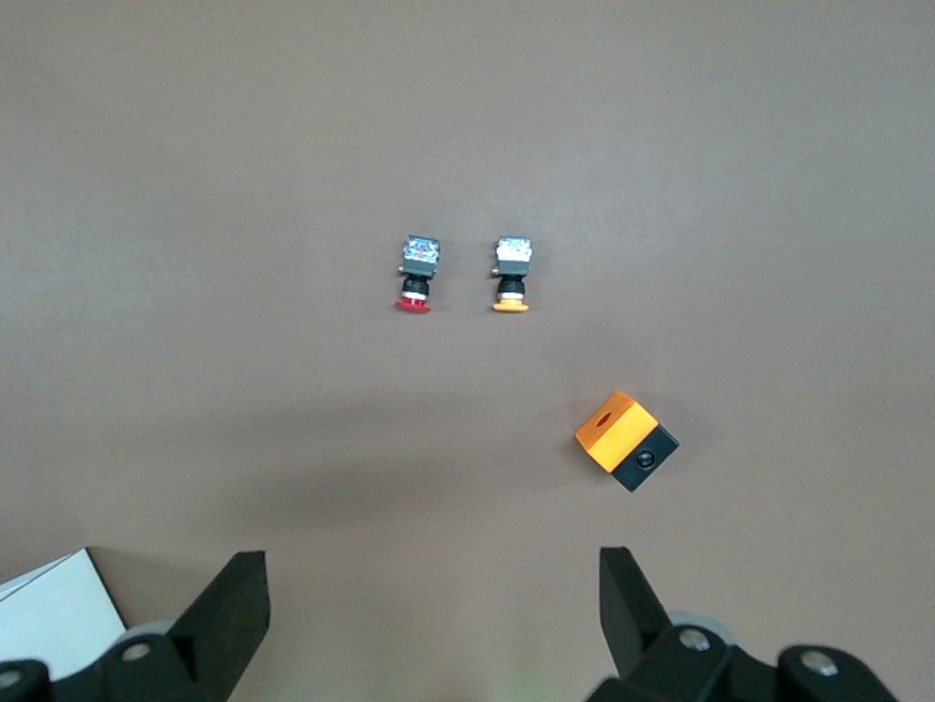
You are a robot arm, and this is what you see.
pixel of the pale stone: Pale stone not found.
box pixel: column 627, row 440
